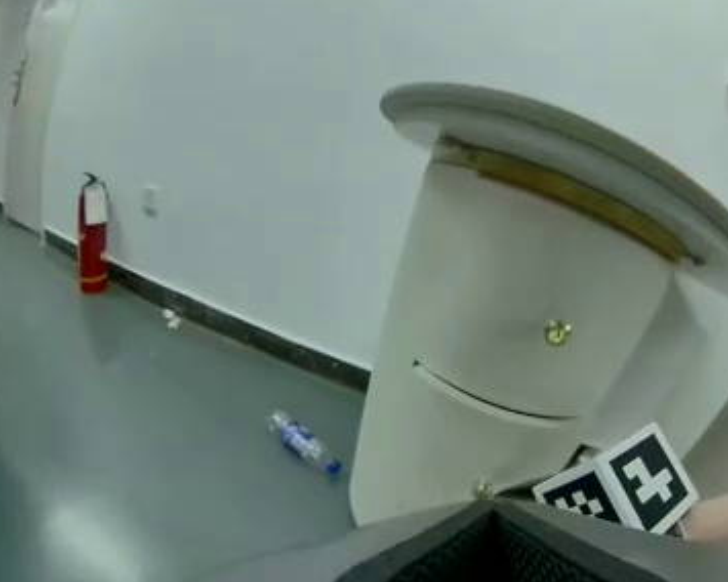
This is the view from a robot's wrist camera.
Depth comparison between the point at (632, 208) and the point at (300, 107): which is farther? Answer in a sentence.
It's the point at (300, 107).
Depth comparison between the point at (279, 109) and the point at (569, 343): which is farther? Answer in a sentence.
It's the point at (279, 109).
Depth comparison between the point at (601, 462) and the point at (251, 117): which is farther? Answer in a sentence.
It's the point at (251, 117).
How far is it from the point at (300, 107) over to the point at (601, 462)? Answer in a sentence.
I'd say 100.7 centimeters.
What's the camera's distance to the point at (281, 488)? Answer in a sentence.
The depth is 64.8 centimeters.
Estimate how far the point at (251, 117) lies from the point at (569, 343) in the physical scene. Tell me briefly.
Looks like 103.4 centimeters.
